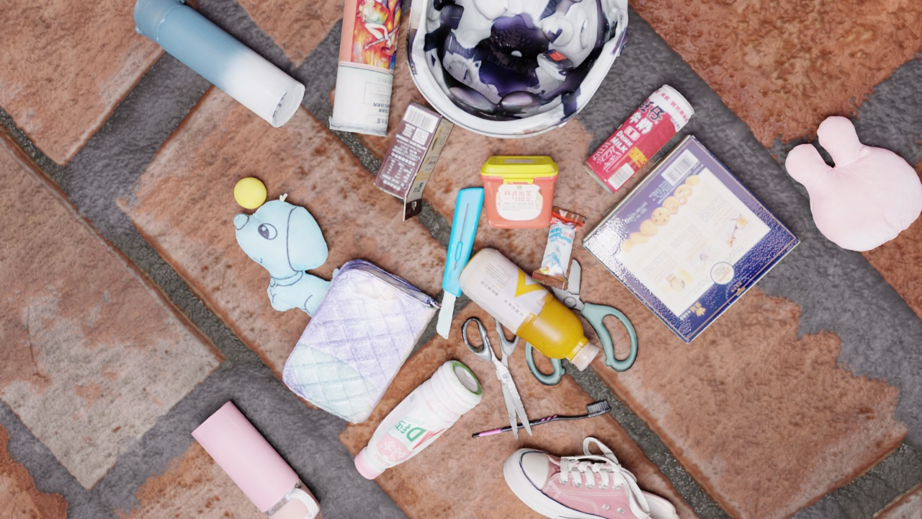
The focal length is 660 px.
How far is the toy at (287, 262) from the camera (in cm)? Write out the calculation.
Edge pixels: (259, 207), (315, 312)
Real size ≈ 15.4 cm
Apparent size = √((315 − 259)² + (312 − 207)²) = 119 px
Depth = focal length × real size ÷ apparent size = 660 × 15.4 ÷ 119 = 85.4 cm
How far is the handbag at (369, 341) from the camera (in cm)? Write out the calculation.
Edge pixels: (396, 275), (314, 405)
Real size ≈ 19.8 cm
Apparent size = √((396 − 314)² + (405 − 275)²) = 154 px
Depth = focal length × real size ÷ apparent size = 660 × 19.8 ÷ 154 = 84.9 cm
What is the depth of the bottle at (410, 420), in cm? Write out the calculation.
Edge pixels: (360, 474), (474, 374)
Real size ≈ 20.0 cm
Apparent size = √((474 − 360)² + (474 − 374)²) = 152 px
Depth = focal length × real size ÷ apparent size = 660 × 20.0 ÷ 152 = 86.8 cm
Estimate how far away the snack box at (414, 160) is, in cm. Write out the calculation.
Edge pixels: (443, 118), (403, 220)
Real size ≈ 13.1 cm
Apparent size = √((443 − 403)² + (220 − 118)²) = 110 px
Depth = focal length × real size ÷ apparent size = 660 × 13.1 ÷ 110 = 78.6 cm
